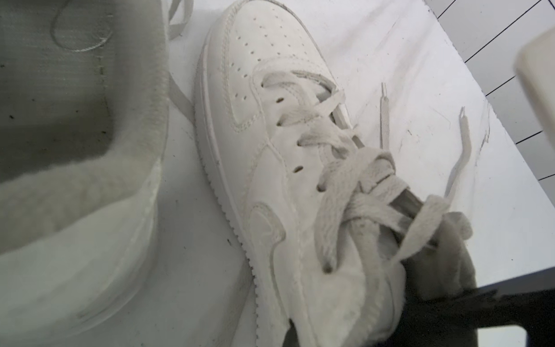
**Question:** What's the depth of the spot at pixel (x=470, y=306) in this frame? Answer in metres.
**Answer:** 0.102 m

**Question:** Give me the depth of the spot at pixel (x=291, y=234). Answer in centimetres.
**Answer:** 10.2 cm

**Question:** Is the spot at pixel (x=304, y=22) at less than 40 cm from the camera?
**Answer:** yes

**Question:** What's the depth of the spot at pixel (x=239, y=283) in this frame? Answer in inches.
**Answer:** 6.7 in

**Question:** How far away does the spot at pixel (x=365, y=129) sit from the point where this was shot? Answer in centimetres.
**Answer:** 25.1 cm

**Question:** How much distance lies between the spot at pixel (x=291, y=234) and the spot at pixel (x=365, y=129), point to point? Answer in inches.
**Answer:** 6.9 in

